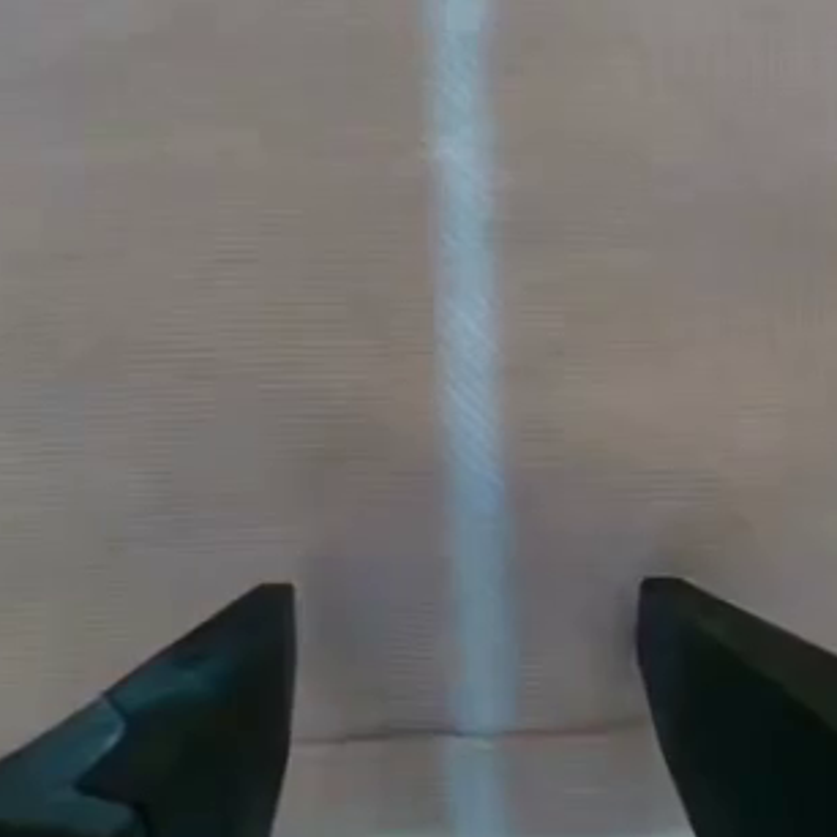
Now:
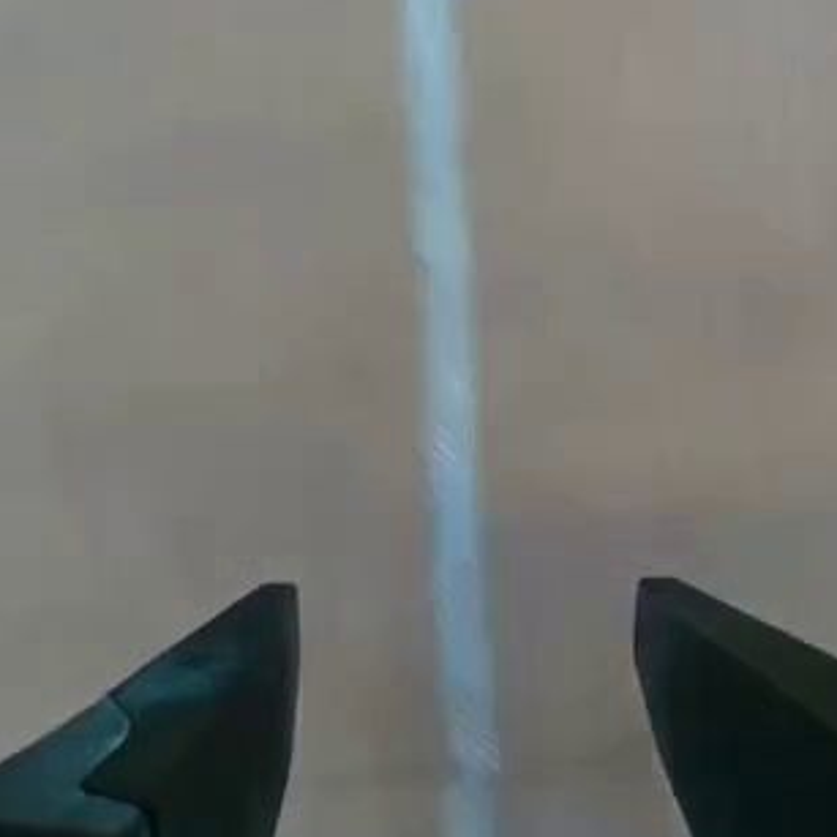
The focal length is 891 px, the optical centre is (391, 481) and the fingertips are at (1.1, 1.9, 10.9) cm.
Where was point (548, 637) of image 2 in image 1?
[567, 591]
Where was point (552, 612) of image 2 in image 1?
[572, 566]
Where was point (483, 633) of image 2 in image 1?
[500, 590]
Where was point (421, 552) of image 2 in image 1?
[434, 506]
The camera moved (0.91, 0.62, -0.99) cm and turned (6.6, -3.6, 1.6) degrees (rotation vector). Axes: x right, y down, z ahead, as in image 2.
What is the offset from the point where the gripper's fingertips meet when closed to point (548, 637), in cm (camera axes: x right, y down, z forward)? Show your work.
Match in image 1: (567, 591)
Lens distortion: small
Without the rotation = (567, 591) rotated by (-6.6, 3.6, -1.6) degrees = (635, 694)
Disparity in x = 635 - 548 = 87 px
Pixels from centre = 635 - 391 = 244 px
Depth = (focal length × move right - pixels from centre × move ahead) / disparity = (891 × 0.91 - 244 × (-0.99)) / 87 = (810.81 - (-241.56)) / 87 = 1052.37 / 87 = 12.1 cm
Right of the camera = (x - centre x) × depth / focal length = (548 - 391) × 12.1 / 891 = 2.1 cm
Down from the camera = (y - centre y) × depth / focal length = (637 - 481) × 12.1 / 891 = 2.1 cm
From the fingertips = (right, down, depth) - fingertips = (2.1, 2.1, 12.1) - (1.1, 1.9, 10.9) = (1.0, 0.2, 1.2) cm
Is that point where the fingertips would close? maybe
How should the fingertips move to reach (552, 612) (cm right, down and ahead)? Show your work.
Match in image 1: (572, 566)
Lens distortion: small
Without the rotation = (572, 566) rotated by (-6.6, 3.6, -1.6) degrees = (639, 667)
Disparity in x = 639 - 552 = 87 px
Pixels from centre = 639 - 391 = 248 px
Depth = (focal length × move right - pixels from centre × move ahead) / disparity = (891 × 0.91 - 248 × (-0.99)) / 87 = (810.81 - (-245.52)) / 87 = 1056.33 / 87 = 12.1 cm
Right of the camera = (x - centre x) × depth / focal length = (552 - 391) × 12.1 / 891 = 2.2 cm
Down from the camera = (y - centre y) × depth / focal length = (612 - 481) × 12.1 / 891 = 1.8 cm
From the fingertips = (right, down, depth) - fingertips = (2.2, 1.8, 12.1) - (1.1, 1.9, 10.9) = (1.1, -0.1, 1.2) cm
Is that point where the fingertips would close? maybe
